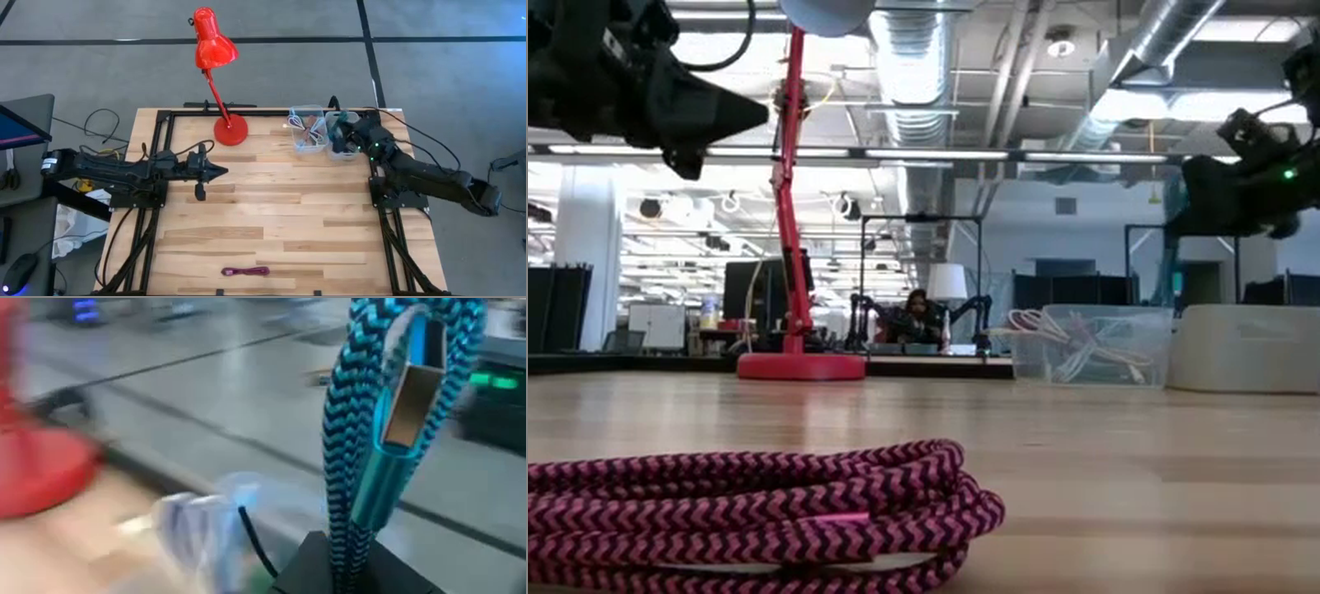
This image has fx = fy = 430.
The surface at column 288, row 375 lies at roughly 11.5 ft from the camera.
The scene depth at the surface at column 525, row 510 is 6.0 ft.
Of the two, the surface at column 198, row 382 and the surface at column 492, row 431, the one nearest the camera is the surface at column 492, row 431.
The surface at column 492, row 567 appears at a camera distance of 4.9 ft.
Measured from the camera, the surface at column 497, row 460 is 7.4 ft away.
